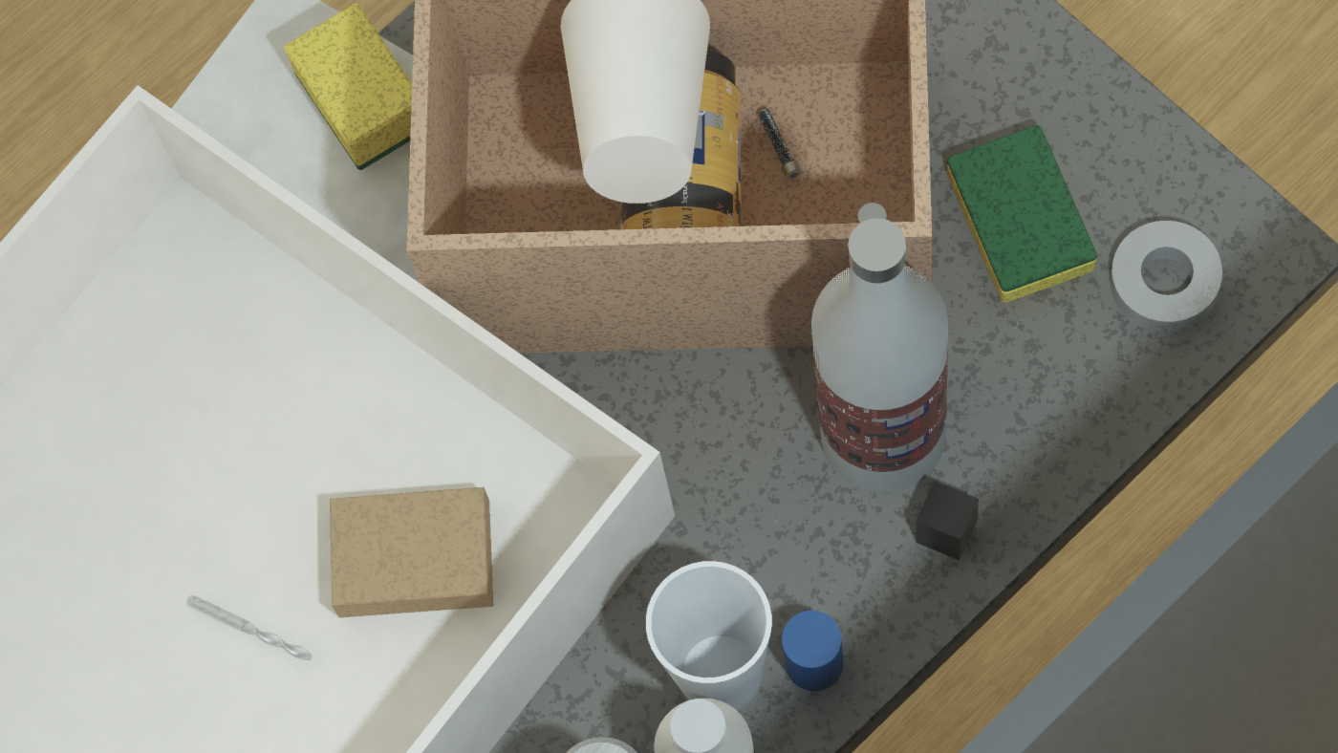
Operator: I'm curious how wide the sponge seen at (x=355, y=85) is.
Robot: 6 cm
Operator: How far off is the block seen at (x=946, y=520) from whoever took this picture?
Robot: 188 cm
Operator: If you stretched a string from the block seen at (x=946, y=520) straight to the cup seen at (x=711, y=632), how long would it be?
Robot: 16 cm
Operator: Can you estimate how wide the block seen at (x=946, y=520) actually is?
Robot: 3 cm
